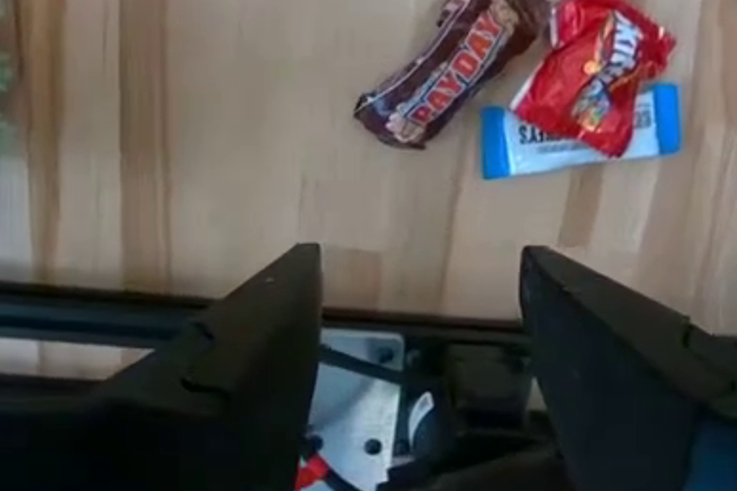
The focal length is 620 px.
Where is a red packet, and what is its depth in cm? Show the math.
Location: (610, 54)
Edge pixels: (566, 135), (624, 3)
Size in the image = √((624 − 566)² + (135 − 3)²) = 144 px
Physical size ≈ 6.6 cm
Depth = focal length × physical size / size in the image = 620 × 6.6 / 144 = 28.4 cm
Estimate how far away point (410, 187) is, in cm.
30.5
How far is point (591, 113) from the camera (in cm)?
27.7
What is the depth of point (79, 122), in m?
0.292
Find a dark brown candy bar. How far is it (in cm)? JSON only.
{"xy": [496, 12], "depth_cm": 26.2}
